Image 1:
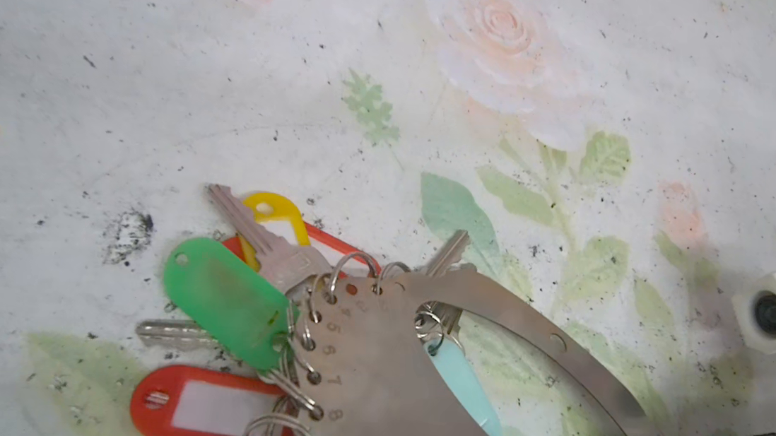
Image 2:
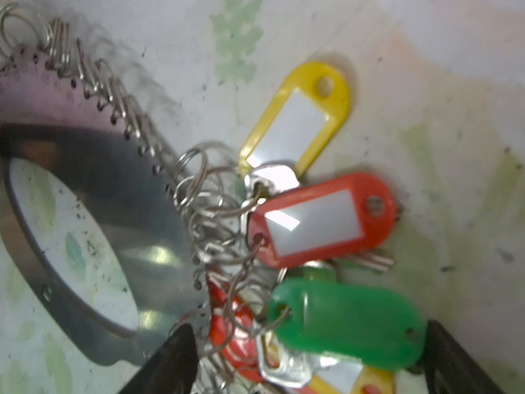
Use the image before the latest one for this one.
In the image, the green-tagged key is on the left.
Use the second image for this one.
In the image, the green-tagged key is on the right.
